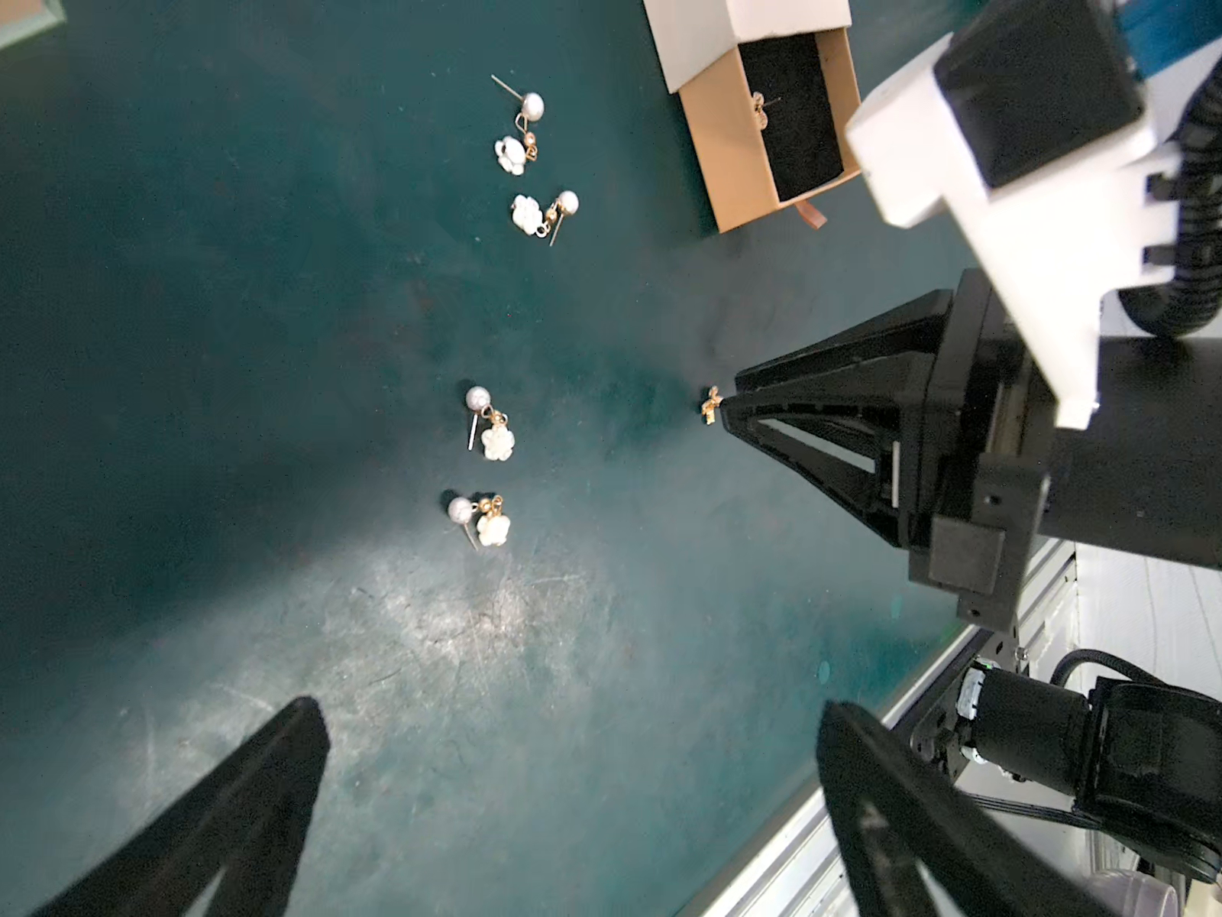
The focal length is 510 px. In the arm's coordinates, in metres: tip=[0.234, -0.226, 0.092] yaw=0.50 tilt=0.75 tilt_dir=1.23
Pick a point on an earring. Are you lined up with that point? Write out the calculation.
Earring: at (497, 441)
Going straight down, the gripper lands at: (429, 620)
Offset right in the image ≈ 0.022 m
Offset up in the image ≈ 0.053 m
Image right, in the arm's axes = (cos(yaw), sin(yaw)) = (cos(0.50), sin(0.50)) = (0.878, 0.479)
Image up, in the arm's axes = (-sin(yaw), cos(yaw)) = (-0.479, 0.878)
Move = offset right × image right + offset up × image up = 0.022 × (0.878, 0.479) + 0.053 × (-0.479, 0.878) = (-0.006, 0.057) m
Target = tip + move = (0.234, -0.226) + (-0.006, 0.057) = (0.228, -0.169) m
Length of the move = √((-0.006)² + 0.057²) = 0.057 m
Lined up (within 0.02 m)? 0.057 ≥ 0.02, so no
